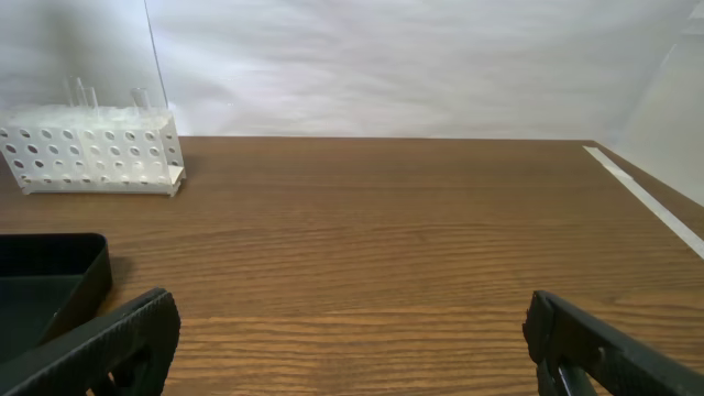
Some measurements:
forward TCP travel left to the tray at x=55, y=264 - 15 centimetres.
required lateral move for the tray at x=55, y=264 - Left.
